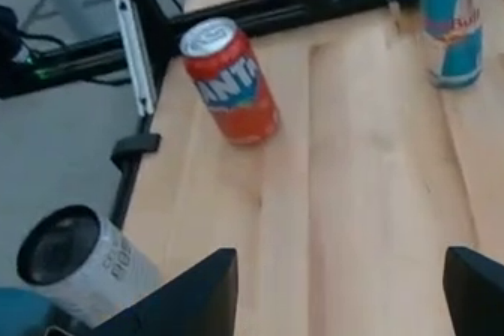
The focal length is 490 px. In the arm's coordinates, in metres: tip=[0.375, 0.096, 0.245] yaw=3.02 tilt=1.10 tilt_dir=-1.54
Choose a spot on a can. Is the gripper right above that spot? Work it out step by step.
Can: pixel (222, 66)
Where the gripper would land: below the image
Error right in the image ≈ -0.126 m
Error up in the image ≈ 0.305 m
Image right, in the arm's axes = (cos(yaw), sin(yaw)) = (cos(3.02), sin(3.02)) = (-0.993, 0.121)
Image up, in the arm's axes = (-sin(yaw), cos(yaw)) = (-0.121, -0.993)
Move = error right × image right + error up × image up = -0.126 × (-0.993, 0.121) + 0.305 × (-0.121, -0.993) = (0.088, -0.318) m
New position = tip + move = (0.375, 0.096) + (0.088, -0.318) = (0.463, -0.222) m
Distance to move = √(0.088² + (-0.318)²) = 0.330 m
Lined up (within 0.02 m)? 0.330 ≥ 0.02, so no
